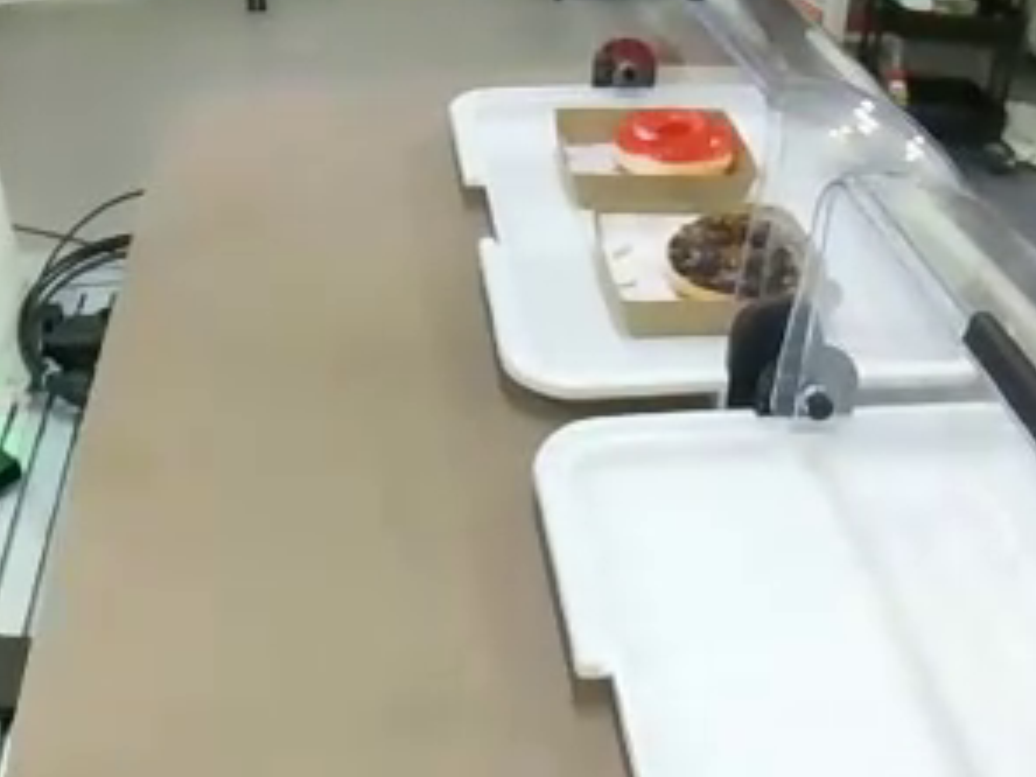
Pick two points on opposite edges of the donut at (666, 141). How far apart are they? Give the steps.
Actual size ≈ 9.1 cm
Opposite edges: (617, 141), (733, 141)
Apparent size = 733 − 617 = 116 px
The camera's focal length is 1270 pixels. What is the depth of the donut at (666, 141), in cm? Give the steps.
Depth = focal length × actual size ÷ apparent size = 1270 × 9.1 ÷ 116 = 99.6 cm
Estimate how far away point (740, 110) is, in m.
1.050
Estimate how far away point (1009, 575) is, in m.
0.612
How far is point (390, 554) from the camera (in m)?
0.649
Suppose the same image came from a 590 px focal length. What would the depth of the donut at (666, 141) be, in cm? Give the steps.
Depth = focal length × actual size ÷ apparent size = 590 × 9.1 ÷ 116 = 46.3 cm
